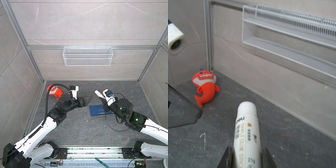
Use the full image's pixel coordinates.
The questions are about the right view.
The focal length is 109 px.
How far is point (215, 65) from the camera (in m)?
0.865
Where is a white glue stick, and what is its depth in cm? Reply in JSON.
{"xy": [246, 131], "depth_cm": 9.8}
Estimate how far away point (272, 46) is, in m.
0.500
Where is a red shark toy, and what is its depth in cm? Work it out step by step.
Position in the image: (205, 87)
Edge pixels: (200, 71), (209, 101)
Size in pixels = sqrt((209 - 200)^2 + (101 - 71)^2) = 31 px
Real size: about 17.1 cm
Depth = focal length * real size / size in pixels = 109 * 17.1 / 31 = 60.1 cm
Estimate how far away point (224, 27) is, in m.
0.688
